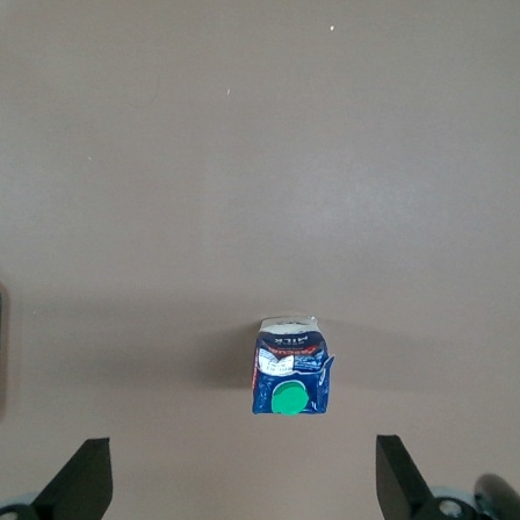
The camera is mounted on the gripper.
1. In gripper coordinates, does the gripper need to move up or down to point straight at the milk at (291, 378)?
Down.
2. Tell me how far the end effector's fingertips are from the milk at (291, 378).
Around 25.7 cm.
